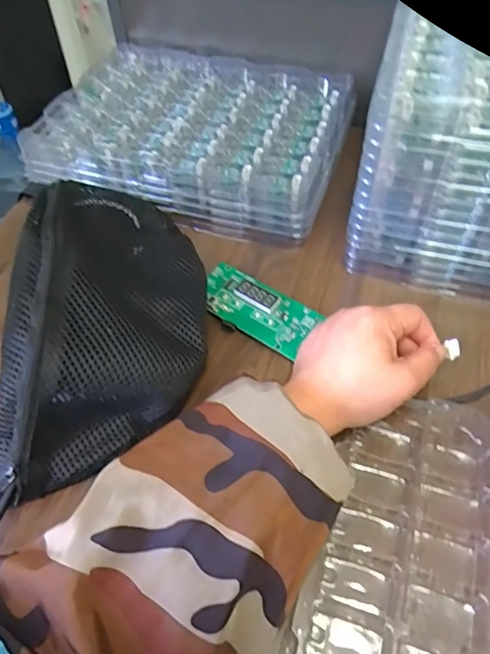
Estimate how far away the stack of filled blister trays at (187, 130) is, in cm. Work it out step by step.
Edge pixels: (18, 134), (330, 178)
True size ≈ 32.7 cm
Size in the image = √((330 - 18)² + (178 - 134)²) = 315 px
Focal length ≈ 490 px
Depth = focal length · true size / size in the image = 490 · 32.7 / 315 = 50.9 cm
